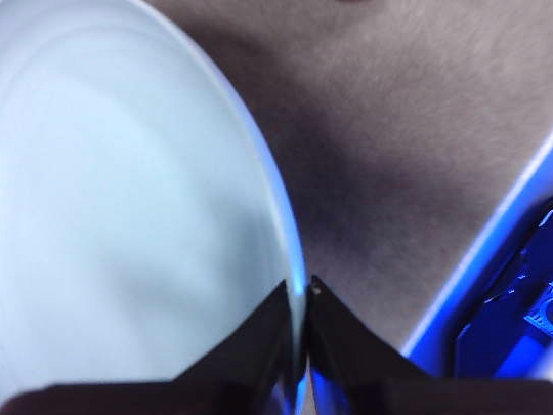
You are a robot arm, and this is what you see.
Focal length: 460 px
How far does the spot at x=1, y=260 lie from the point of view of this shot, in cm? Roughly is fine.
About 22 cm

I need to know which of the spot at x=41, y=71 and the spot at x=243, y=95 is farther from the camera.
The spot at x=243, y=95

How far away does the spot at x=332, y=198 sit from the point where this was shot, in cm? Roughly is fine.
About 25 cm

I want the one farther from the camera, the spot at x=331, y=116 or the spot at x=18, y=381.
The spot at x=331, y=116

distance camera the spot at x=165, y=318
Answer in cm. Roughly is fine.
About 18 cm

